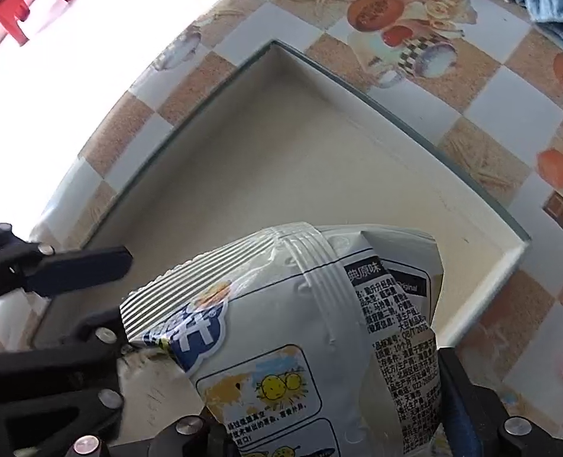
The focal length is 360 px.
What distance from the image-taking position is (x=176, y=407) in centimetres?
21.7

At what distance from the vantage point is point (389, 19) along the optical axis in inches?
9.81

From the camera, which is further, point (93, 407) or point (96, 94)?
point (96, 94)

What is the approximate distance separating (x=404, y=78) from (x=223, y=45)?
14.5 cm

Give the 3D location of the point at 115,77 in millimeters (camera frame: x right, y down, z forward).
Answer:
(-163, -143, 300)

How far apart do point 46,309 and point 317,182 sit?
216mm

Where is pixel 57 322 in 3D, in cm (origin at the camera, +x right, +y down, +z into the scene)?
(-17.8, 6.5, 23.9)

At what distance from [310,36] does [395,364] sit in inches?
10.06

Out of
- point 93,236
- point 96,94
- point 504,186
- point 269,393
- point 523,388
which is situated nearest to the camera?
point 269,393

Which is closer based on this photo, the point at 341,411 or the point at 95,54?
the point at 341,411

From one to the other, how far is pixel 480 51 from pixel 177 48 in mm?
244

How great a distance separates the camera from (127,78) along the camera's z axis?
0.965 feet

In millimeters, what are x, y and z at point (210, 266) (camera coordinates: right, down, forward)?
(-20, 10, 100)

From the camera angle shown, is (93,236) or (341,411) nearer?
(341,411)

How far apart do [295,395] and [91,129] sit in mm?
300

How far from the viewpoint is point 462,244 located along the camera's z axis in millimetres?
200

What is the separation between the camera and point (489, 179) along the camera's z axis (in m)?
0.208

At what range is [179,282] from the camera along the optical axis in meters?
0.100

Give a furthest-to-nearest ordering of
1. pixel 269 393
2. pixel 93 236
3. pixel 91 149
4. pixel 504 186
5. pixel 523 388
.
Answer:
pixel 91 149 > pixel 93 236 > pixel 504 186 > pixel 523 388 > pixel 269 393

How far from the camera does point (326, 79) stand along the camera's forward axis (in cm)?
21.5

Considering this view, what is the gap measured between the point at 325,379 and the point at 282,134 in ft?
0.624

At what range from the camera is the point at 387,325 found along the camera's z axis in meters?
0.082

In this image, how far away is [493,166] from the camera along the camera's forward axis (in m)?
0.209
